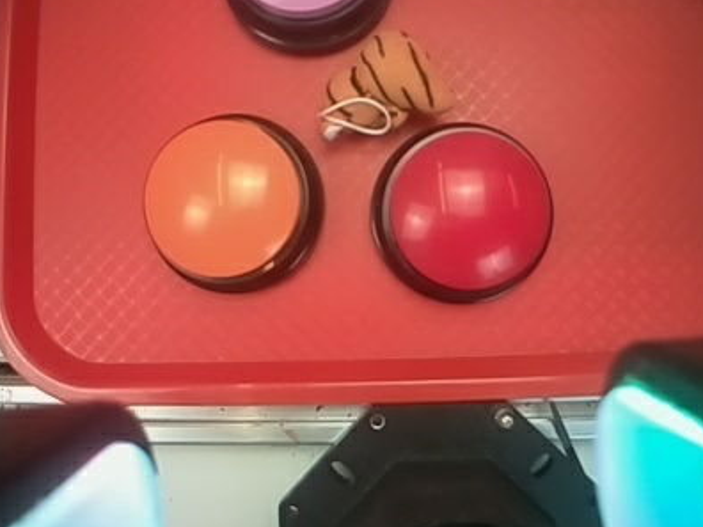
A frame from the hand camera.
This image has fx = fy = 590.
gripper aperture needed for the red button @ (466, 206)? [cm] Round it.
8
For my depth test, please say which of the plush tiger and the tray is the farther object.
tray
Planning a pinch grasp: is the glossy orange domed button @ (226, 199) narrower than the 5 cm finger gap? Reply YES or NO.
NO
